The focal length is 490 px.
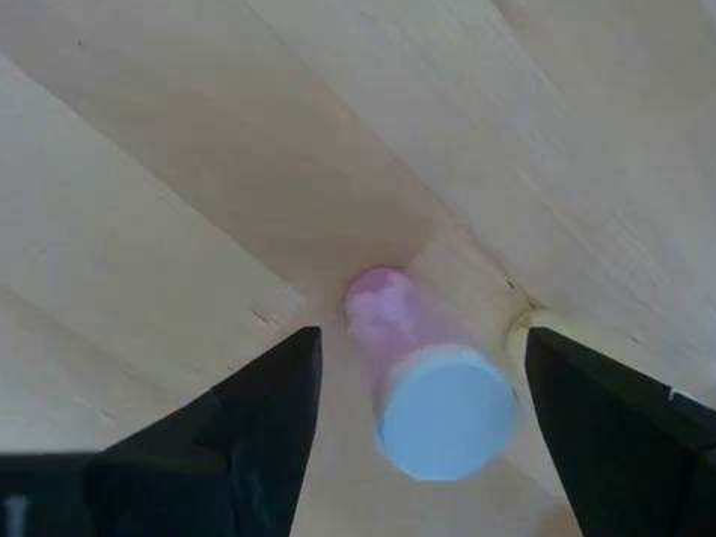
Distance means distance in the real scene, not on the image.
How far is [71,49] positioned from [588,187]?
0.479 feet

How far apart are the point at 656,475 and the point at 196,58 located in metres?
0.13

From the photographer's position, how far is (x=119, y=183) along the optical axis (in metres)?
0.13

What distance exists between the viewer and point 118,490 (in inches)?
1.42

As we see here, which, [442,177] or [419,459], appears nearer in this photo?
[419,459]

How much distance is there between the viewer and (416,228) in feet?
0.47

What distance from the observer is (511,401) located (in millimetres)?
89

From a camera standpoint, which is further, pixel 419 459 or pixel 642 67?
pixel 642 67

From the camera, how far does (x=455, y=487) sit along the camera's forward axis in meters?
0.18

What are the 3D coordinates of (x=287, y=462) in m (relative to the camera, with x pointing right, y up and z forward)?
(-0.011, -0.030, 0.077)

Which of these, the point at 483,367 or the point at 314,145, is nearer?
the point at 483,367

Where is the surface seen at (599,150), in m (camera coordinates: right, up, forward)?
(0.074, 0.036, 0.146)

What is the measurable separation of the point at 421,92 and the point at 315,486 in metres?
0.13

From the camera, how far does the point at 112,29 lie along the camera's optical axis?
11.8cm

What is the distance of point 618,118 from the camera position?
14.4cm

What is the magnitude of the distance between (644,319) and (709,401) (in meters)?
0.05

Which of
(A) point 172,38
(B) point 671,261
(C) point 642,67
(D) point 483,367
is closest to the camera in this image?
(D) point 483,367

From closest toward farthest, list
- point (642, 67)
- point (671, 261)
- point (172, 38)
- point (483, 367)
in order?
point (483, 367) → point (172, 38) → point (642, 67) → point (671, 261)

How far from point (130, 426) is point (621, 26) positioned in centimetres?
18.6

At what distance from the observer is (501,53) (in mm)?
133

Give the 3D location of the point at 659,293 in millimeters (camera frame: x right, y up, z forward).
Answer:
(106, -9, 166)

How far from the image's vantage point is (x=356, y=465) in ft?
0.55

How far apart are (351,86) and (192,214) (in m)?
0.06
